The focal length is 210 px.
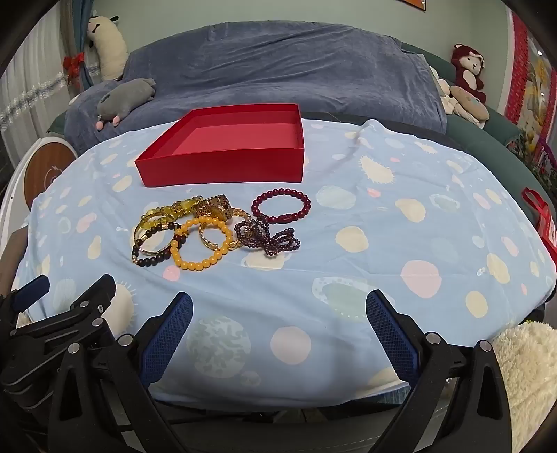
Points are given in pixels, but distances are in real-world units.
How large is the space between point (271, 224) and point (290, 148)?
0.302 ft

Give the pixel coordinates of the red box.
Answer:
(222, 149)

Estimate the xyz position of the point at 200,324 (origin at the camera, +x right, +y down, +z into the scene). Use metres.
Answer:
(-0.063, 0.071, 0.153)

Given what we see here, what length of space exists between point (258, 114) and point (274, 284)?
15.14 inches

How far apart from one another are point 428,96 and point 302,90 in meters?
0.820

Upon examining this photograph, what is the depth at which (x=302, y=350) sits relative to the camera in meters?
0.141

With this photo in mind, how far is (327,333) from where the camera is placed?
148mm

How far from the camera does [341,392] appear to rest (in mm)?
119

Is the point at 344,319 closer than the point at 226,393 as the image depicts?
No

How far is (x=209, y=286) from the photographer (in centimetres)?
17.7

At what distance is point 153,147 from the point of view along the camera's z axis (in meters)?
0.286

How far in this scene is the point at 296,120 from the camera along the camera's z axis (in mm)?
417

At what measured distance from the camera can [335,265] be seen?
7.50 inches

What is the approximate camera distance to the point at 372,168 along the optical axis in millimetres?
303

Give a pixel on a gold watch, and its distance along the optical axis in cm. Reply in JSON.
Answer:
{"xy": [218, 207], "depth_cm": 21.3}

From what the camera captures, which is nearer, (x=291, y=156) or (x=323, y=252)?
(x=323, y=252)

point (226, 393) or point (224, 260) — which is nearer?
point (226, 393)

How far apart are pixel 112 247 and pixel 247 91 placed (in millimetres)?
970

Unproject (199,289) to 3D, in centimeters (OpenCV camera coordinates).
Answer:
(-6.9, 4.7, 17.4)
